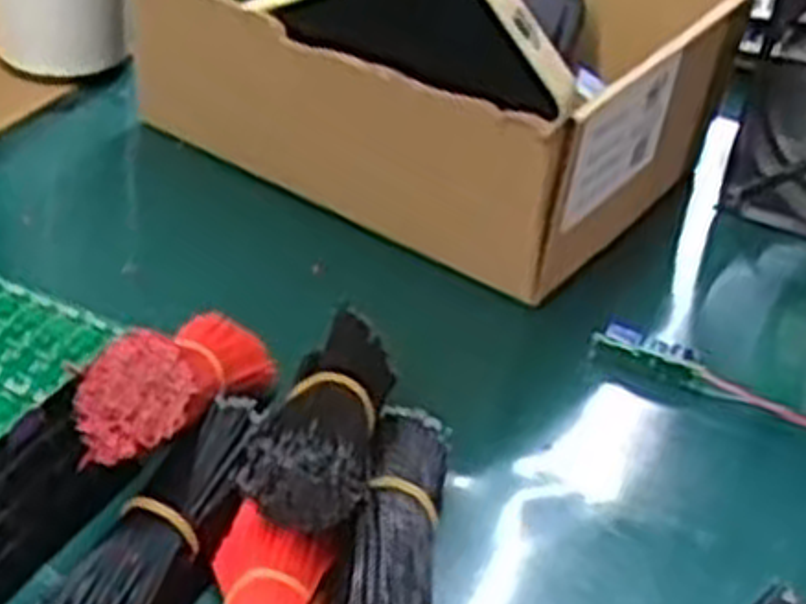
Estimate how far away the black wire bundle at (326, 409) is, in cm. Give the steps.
Opposite edges: (387, 351), (269, 521)
Real span: about 6.4 cm
Apparent span = sqrt((387 - 269)^2 + (521 - 351)^2) = 207 px
Focal length: about 1390 px
Depth = focal length * real span / apparent span = 1390 * 6.4 / 207 = 43.0 cm
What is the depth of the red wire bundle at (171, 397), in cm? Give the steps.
Opposite edges: (79, 463), (274, 361)
Real span: about 7.0 cm
Apparent span = sqrt((274 - 79)^2 + (463 - 361)^2) = 220 px
Depth = focal length * real span / apparent span = 1390 * 7.0 / 220 = 44.2 cm
